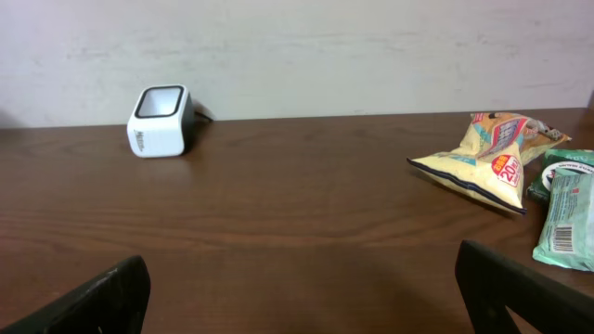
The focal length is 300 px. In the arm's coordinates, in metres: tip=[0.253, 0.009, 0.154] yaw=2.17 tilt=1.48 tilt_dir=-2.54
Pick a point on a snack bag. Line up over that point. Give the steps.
Snack bag: at (572, 160)
Going straight down, the gripper lands: below the image
Gap right in the image ≈ 0.321 m
Gap up in the image ≈ 0.245 m
Image right, in the arm's axes = (cos(yaw), sin(yaw)) = (cos(2.17), sin(2.17)) = (-0.564, 0.826)
Image up, in the arm's axes = (-sin(yaw), cos(yaw)) = (-0.826, -0.564)
Move = gap right × image right + gap up × image up = 0.321 × (-0.564, 0.826) + 0.245 × (-0.826, -0.564) = (-0.383, 0.127) m
Target = tip + move = (0.253, 0.009) + (-0.383, 0.127) = (-0.130, 0.136) m
Length of the move = √((-0.383)² + 0.127²) = 0.404 m
Already lined up (within 0.02 m)? 0.404 ≥ 0.02, so no
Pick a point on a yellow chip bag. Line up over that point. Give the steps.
Yellow chip bag: at (479, 170)
Going straight down, the gripper lands: below the image
Gap right in the image ≈ 0.204 m
Gap up in the image ≈ 0.228 m
Image right, in the arm's axes = (cos(yaw), sin(yaw)) = (cos(2.17), sin(2.17)) = (-0.564, 0.826)
Image up, in the arm's axes = (-sin(yaw), cos(yaw)) = (-0.826, -0.564)
Move = gap right × image right + gap up × image up = 0.204 × (-0.564, 0.826) + 0.228 × (-0.826, -0.564) = (-0.303, 0.040) m
Target = tip + move = (0.253, 0.009) + (-0.303, 0.040) = (-0.050, 0.049) m
Length of the move = √((-0.303)² + 0.040²) = 0.306 m
Already lined up (within 0.02 m)? 0.306 ≥ 0.02, so no
